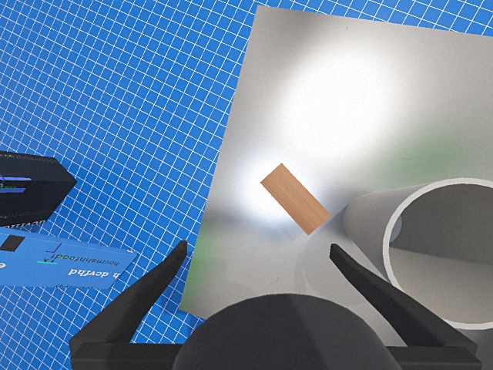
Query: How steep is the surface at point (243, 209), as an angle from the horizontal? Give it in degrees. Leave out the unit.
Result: 0
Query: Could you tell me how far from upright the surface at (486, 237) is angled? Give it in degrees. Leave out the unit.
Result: 8
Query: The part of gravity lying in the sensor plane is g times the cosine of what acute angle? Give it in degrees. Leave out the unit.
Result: 82
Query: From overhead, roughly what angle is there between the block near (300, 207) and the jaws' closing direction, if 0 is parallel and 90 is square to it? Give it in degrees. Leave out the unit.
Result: 46
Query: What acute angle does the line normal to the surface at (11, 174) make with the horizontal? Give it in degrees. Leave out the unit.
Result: 0
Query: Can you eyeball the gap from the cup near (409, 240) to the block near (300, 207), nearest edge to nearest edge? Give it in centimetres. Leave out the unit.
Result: 1.7
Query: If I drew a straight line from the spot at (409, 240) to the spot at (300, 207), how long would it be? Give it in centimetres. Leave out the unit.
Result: 10.3
